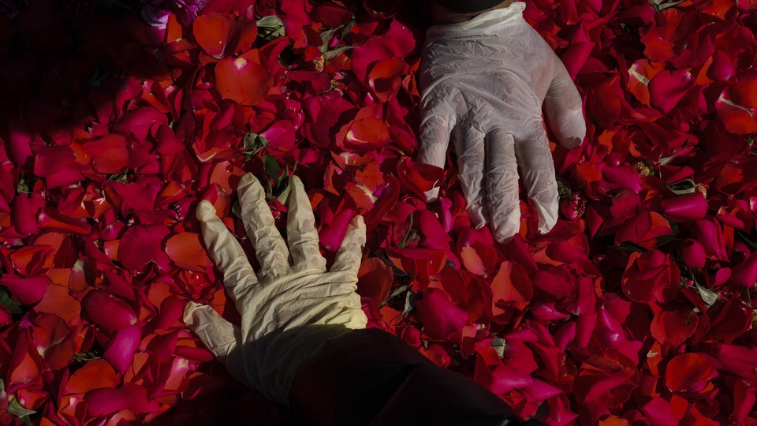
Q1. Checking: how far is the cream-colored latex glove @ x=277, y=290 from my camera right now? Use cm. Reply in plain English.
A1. In camera coordinates, the cream-colored latex glove @ x=277, y=290 has a depth of 71.4 cm.

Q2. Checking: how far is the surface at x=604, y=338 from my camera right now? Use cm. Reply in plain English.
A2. In camera coordinates, the surface at x=604, y=338 has a depth of 73.9 cm.

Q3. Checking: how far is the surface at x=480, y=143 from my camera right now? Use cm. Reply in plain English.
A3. In camera coordinates, the surface at x=480, y=143 has a depth of 77.6 cm.

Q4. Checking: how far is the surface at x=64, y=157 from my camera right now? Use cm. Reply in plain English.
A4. In camera coordinates, the surface at x=64, y=157 has a depth of 70.9 cm.

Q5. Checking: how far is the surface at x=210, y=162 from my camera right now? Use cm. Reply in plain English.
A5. In camera coordinates, the surface at x=210, y=162 has a depth of 73.6 cm.

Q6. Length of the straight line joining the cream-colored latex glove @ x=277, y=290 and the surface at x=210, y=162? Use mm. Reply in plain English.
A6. The cream-colored latex glove @ x=277, y=290 and the surface at x=210, y=162 sit about 121 mm from each other.

